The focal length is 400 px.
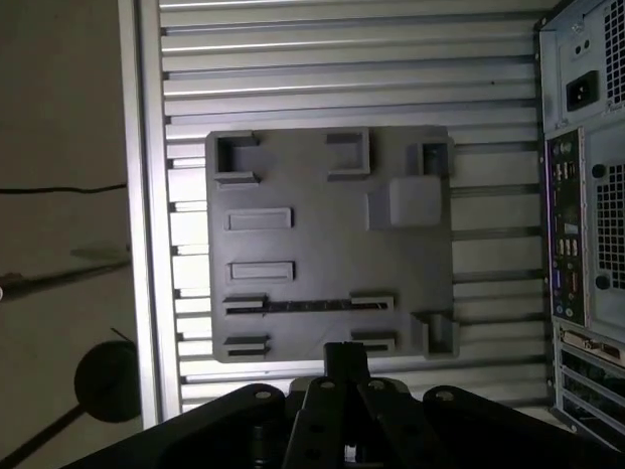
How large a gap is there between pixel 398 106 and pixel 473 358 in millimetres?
242

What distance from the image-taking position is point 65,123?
1.16 meters

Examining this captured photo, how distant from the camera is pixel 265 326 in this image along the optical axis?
0.35 m

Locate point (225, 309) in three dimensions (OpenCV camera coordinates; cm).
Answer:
(-7.3, 6.3, 33.3)

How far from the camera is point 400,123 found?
14.18 inches

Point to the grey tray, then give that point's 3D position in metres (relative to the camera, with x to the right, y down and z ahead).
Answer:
(321, 181), at (0.008, -0.047, 0.353)

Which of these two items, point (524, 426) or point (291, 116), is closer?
point (524, 426)

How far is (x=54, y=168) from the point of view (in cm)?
116.3

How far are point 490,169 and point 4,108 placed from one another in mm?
1374

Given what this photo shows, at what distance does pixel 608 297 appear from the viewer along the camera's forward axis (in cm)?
28.5

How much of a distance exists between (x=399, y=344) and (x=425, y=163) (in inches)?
6.36

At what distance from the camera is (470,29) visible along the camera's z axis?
14.15 inches

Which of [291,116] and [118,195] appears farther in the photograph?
[118,195]

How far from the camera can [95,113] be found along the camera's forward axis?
3.806 ft

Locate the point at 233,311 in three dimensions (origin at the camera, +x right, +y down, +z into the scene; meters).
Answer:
(-0.067, 0.066, 0.339)

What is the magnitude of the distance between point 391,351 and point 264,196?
0.17 meters

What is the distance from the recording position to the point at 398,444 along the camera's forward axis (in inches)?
3.34

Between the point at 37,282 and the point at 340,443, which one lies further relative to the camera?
the point at 37,282
